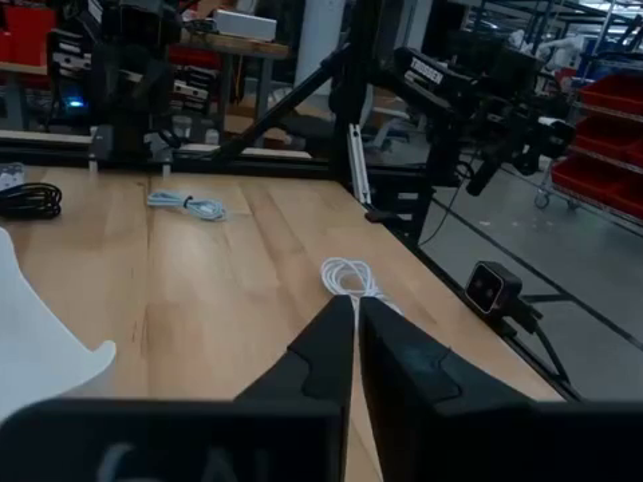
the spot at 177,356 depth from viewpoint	35.0 cm
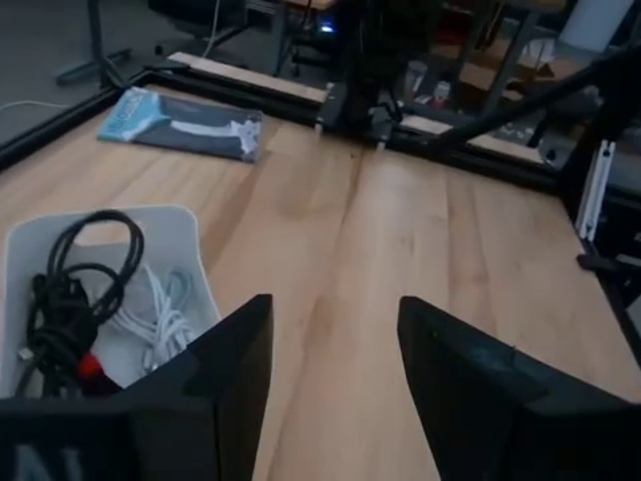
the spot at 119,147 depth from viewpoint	57.3 cm
